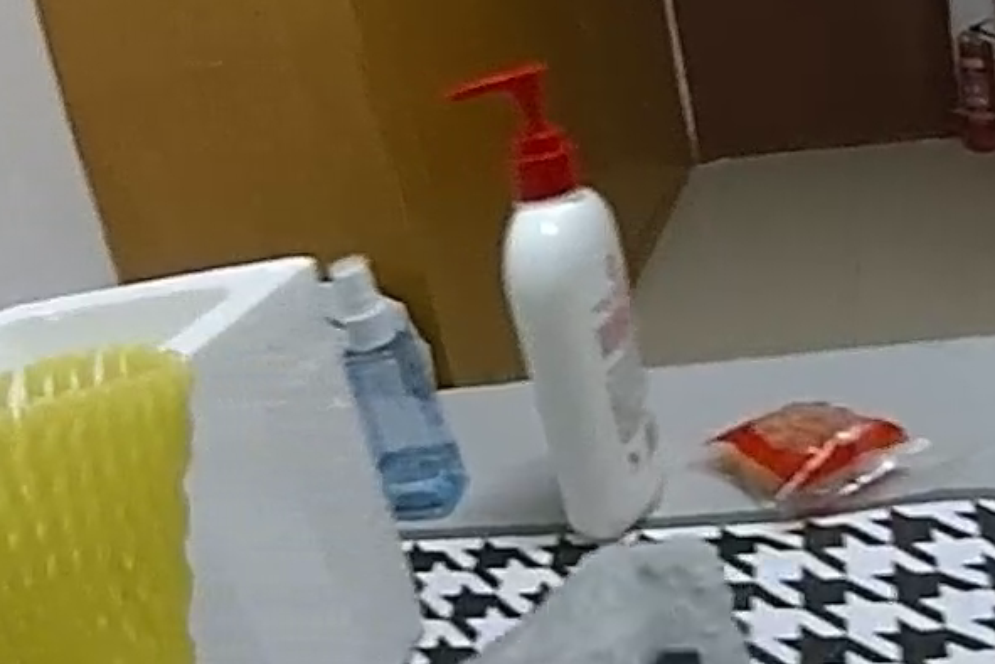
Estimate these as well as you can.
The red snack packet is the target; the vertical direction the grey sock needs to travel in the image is up.
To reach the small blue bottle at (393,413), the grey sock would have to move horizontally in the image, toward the left.
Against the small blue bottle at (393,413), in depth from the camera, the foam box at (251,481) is closer.
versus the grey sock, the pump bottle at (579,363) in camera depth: farther
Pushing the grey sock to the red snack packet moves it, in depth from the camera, farther
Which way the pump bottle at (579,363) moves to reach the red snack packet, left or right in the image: right.
